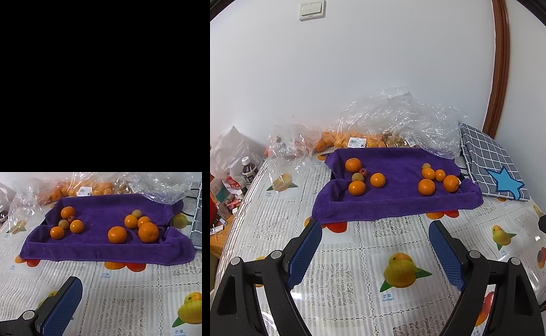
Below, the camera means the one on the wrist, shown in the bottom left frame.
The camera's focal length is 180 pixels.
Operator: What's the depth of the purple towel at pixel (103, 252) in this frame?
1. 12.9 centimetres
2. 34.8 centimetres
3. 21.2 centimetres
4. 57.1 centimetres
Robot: 2.
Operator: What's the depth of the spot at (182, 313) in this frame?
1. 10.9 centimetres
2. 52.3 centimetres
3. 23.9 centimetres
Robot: 3.
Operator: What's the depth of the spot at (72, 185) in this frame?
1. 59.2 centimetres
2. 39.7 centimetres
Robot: 1.
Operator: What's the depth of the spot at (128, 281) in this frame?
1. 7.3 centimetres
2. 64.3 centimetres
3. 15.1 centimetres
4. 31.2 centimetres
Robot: 4.
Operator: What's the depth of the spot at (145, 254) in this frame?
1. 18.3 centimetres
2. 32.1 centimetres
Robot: 2.
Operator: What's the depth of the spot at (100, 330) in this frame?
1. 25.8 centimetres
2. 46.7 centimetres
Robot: 1.
